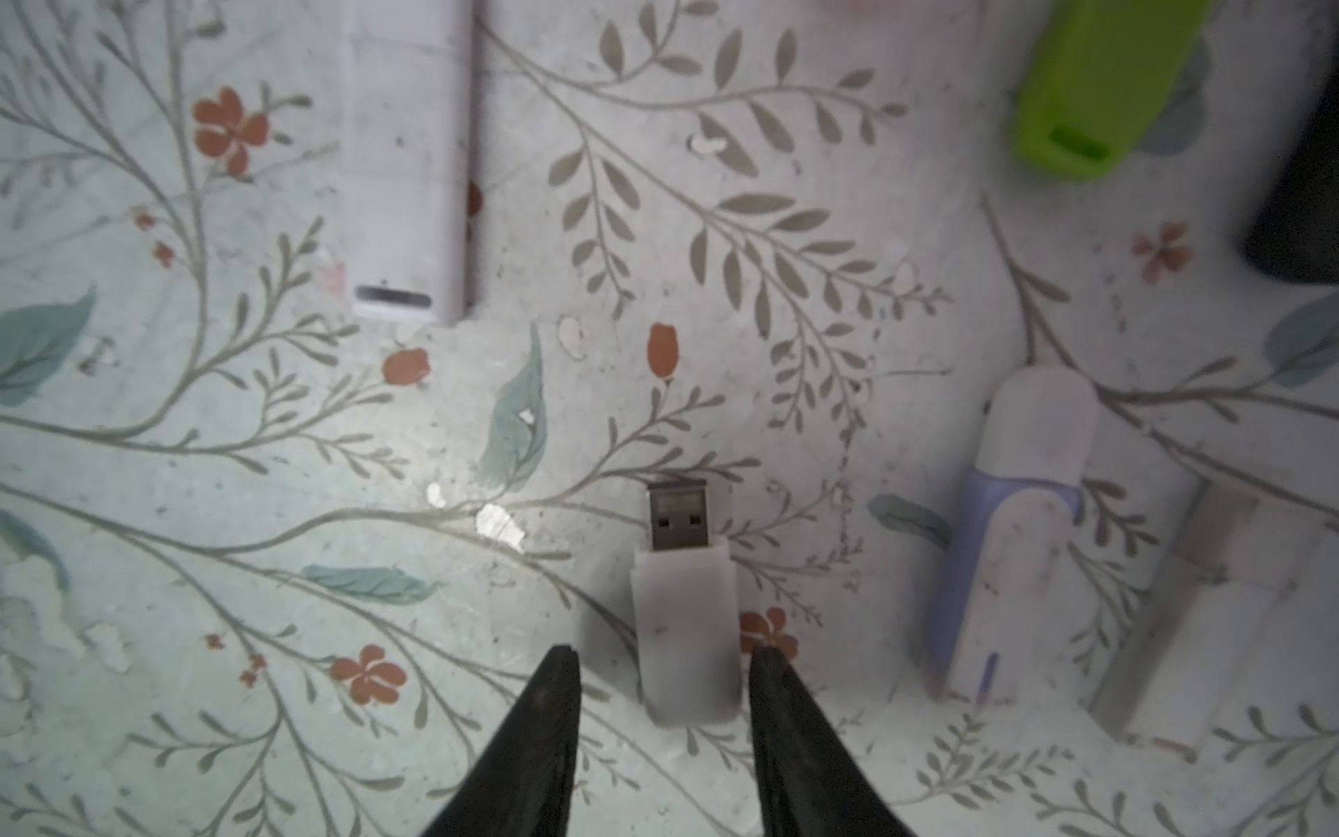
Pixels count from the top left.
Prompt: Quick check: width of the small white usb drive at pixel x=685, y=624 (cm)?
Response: Approx. 2.1 centimeters

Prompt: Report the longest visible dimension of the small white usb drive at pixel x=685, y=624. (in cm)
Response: Approx. 5.0 centimeters

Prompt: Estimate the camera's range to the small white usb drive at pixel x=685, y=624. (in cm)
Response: Approx. 9.4 centimeters

